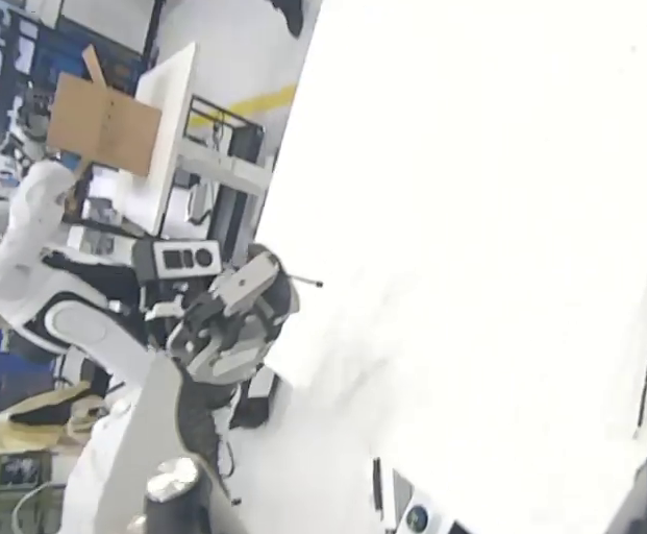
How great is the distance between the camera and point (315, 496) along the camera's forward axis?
1.66m

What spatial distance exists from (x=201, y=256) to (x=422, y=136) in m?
0.24

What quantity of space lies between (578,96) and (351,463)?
4.678ft

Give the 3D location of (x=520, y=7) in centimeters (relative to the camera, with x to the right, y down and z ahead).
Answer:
(17.2, -22.0, 40.4)

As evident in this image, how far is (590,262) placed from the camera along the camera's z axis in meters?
0.28

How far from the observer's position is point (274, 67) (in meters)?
2.64

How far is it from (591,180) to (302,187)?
431 mm

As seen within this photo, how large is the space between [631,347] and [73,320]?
187.0cm

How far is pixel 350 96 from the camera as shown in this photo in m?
0.63

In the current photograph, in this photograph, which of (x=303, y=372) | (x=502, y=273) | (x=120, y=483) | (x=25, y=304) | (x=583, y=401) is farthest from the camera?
(x=25, y=304)

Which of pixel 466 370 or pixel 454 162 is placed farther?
pixel 454 162

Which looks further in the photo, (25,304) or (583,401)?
(25,304)

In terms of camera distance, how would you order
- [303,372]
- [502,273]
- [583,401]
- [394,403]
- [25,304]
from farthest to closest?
[25,304] > [303,372] > [394,403] > [502,273] > [583,401]

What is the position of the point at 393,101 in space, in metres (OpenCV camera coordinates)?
(0.086, -0.179, 0.540)

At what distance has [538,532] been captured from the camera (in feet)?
0.86

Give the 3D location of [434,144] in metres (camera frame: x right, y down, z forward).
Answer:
(0.114, -0.117, 0.458)

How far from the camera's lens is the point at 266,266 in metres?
0.36

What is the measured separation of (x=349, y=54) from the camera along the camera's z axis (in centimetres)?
65.8

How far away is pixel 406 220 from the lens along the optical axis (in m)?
0.47

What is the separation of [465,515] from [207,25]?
3.93 metres

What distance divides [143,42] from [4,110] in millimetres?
2604

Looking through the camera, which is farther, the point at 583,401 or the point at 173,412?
the point at 583,401

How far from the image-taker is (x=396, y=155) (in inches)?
20.03
